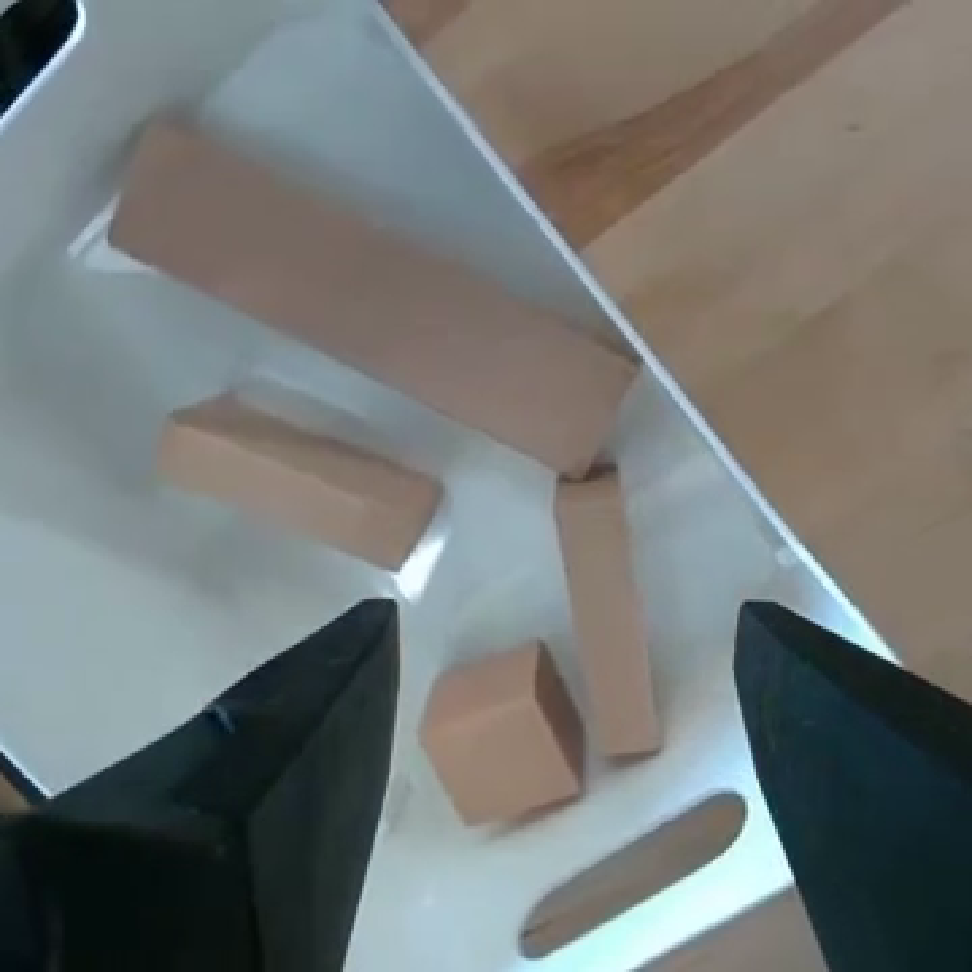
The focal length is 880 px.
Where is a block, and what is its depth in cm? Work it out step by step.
Location: (355, 292)
Edges: (128, 174), (614, 422)
Apparent size = √((614 - 128)² + (422 - 174)²) = 546 px
Physical size ≈ 12.5 cm
Depth = focal length · physical size / apparent size = 880 · 12.5 / 546 = 20.1 cm
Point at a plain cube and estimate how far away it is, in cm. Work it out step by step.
Location: (500, 733)
Edges: (478, 660), (528, 811)
Apparent size = √((528 - 478)² + (811 - 660)²) = 159 px
Physical size ≈ 3.9 cm
Depth = focal length · physical size / apparent size = 880 · 3.9 / 159 = 21.6 cm
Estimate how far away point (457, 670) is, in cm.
23.1
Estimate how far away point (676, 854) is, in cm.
17.2
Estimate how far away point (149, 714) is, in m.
0.193
